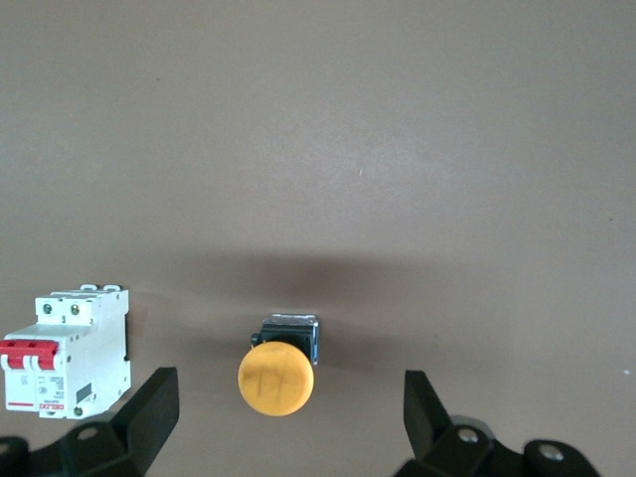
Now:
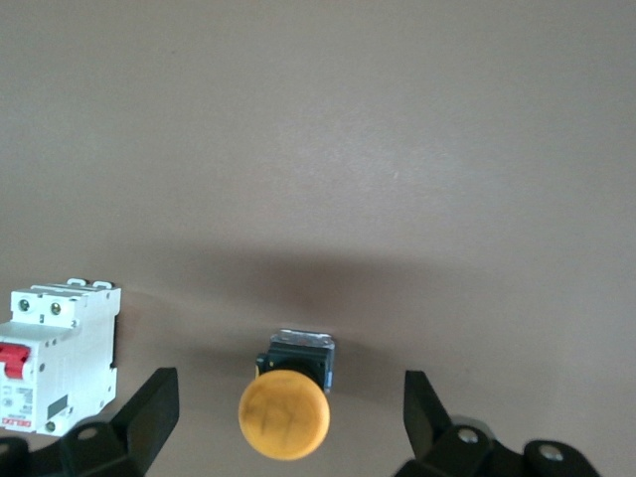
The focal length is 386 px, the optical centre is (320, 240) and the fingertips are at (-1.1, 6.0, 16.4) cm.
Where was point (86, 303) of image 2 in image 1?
[100, 304]
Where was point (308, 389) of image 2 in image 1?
[293, 355]
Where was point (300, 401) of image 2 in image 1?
[288, 365]
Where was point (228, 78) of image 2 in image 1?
[208, 97]
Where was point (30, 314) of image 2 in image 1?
[53, 316]
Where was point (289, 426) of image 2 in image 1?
[280, 387]
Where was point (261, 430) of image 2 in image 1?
[258, 392]
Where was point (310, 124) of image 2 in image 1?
[283, 133]
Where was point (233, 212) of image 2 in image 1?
[222, 215]
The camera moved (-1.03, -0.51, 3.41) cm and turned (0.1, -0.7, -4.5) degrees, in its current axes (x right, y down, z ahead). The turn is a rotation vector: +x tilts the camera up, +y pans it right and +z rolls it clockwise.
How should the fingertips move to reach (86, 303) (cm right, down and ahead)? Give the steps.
Match in image 1: (100, 304)
Lens distortion: small
Without the rotation = (100, 304) rotated by (-0.1, 0.7, 4.5) degrees = (102, 287)
Shift in x = 102 − 86 = 16 px
Pixels from centre = 102 − 320 = -218 px
Depth = (focal length × move right − pixels from centre × move ahead) ÷ shift = (386 × (-1.03) − (-218) × 3.41) ÷ 16 = (-397.58 − (-743.38)) ÷ 16 = 345.8 ÷ 16 = 21.6 cm
Right of the camera = (x − centre x) × depth ÷ focal length = (86 − 320) × 21.6 ÷ 386 = -13.1 cm
Down from the camera = (y − centre y) × depth ÷ focal length = (303 − 240) × 21.6 ÷ 386 = 3.5 cm
From the fingertips = (right, down, depth) − fingertips = (-13.1, 3.5, 21.6) − (-1.1, 6.0, 16.4) = (-12.0, -2.5, 5.2) cm
Between the fingers? no
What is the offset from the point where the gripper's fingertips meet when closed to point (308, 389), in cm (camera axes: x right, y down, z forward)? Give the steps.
Match in image 1: (293, 355)
Lens distortion: small
Without the rotation = (293, 355) rotated by (-0.1, 0.7, 4.5) degrees = (289, 353)
Shift in y = 353 − 389 = -36 px
Pixels from centre = 353 − 240 = 113 px
Depth = (focal length × move down − pixels from centre × move ahead) ÷ shift = (386 × (-0.51) − 113 × 3.41) ÷ (-36) = (-196.86 − 385.33) ÷ (-36) = -582.19 ÷ (-36) = 16.2 cm
Right of the camera = (x − centre x) × depth ÷ focal length = (308 − 320) × 16.2 ÷ 386 = -0.5 cm
Down from the camera = (y − centre y) × depth ÷ focal length = (389 − 240) × 16.2 ÷ 386 = 6.3 cm
From the fingertips = (right, down, depth) − fingertips = (-0.5, 6.3, 16.2) − (-1.1, 6.0, 16.4) = (0.6, 0.3, -0.2) cm
Between the fingers? yes
